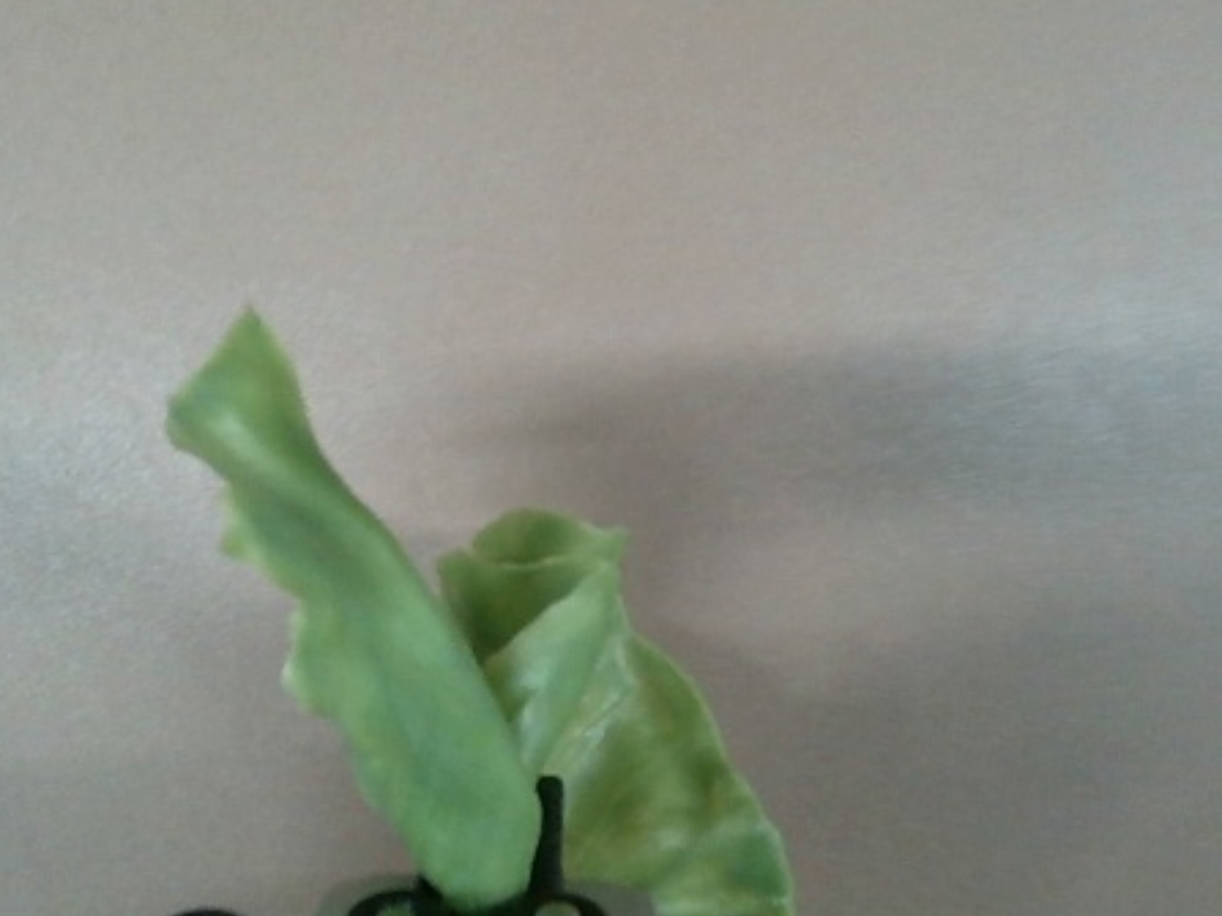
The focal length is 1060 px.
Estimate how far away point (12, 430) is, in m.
0.191
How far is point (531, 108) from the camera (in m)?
0.195
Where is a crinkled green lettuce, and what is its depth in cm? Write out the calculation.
Position in the image: (496, 687)
Endpoints: (329, 716), (618, 567)
Apparent span = √((618 - 329)² + (716 - 567)²) = 325 px
Actual span ≈ 4.2 cm
Depth = focal length × actual span / apparent span = 1060 × 4.2 / 325 = 13.7 cm
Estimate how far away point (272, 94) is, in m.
0.193
